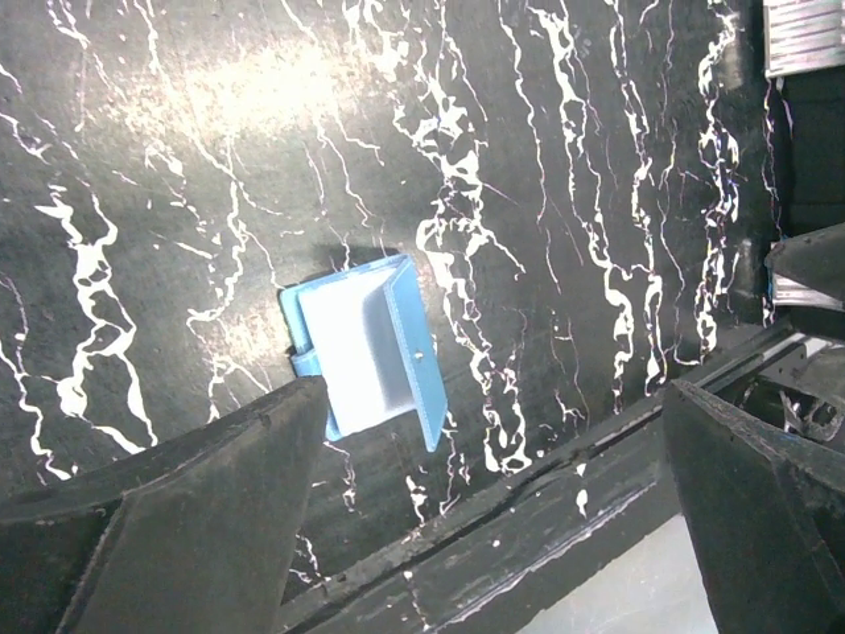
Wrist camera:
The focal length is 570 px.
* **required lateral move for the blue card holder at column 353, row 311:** Left.
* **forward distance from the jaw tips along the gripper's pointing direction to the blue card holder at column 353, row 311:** 0.15 m.
